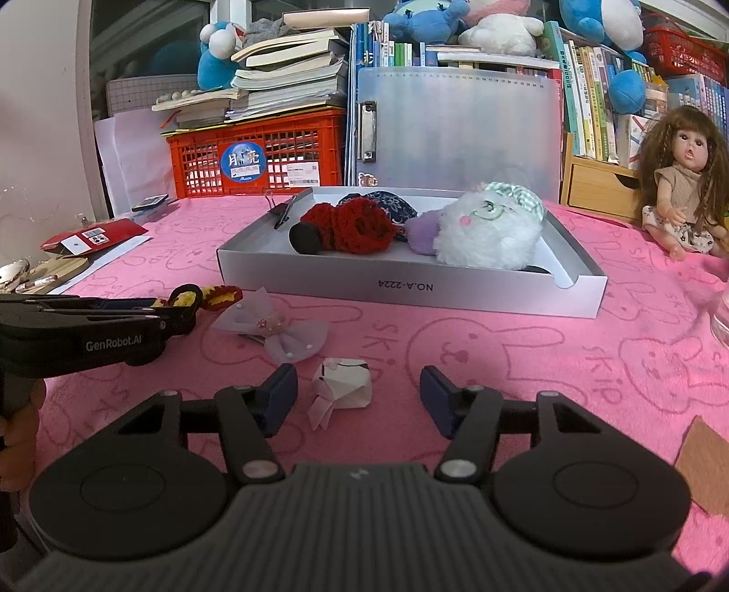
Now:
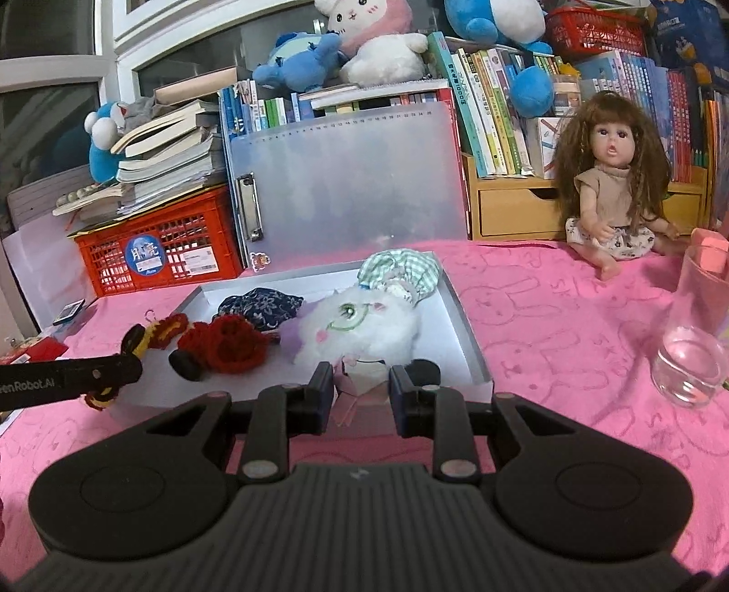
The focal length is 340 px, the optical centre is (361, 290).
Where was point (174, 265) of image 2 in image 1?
[273, 175]
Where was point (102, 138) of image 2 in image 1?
[220, 47]
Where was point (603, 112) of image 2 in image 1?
[685, 121]
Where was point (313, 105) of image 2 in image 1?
[439, 56]
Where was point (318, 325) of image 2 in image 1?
[461, 212]
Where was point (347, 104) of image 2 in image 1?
[469, 62]
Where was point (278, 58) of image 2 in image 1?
[408, 11]
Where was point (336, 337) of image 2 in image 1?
[478, 224]
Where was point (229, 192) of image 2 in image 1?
[346, 116]
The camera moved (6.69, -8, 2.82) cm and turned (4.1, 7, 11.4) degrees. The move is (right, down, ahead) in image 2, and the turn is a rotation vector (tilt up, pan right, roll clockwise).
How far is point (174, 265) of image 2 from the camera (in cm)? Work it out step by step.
In image 1: (273, 175)
Lens distortion: too large to triangulate
Depth by eye ≈ 52.9 cm
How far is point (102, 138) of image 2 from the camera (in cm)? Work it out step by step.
In image 1: (220, 47)
Lens distortion: too large to triangulate
Depth by eye ≈ 44.1 cm
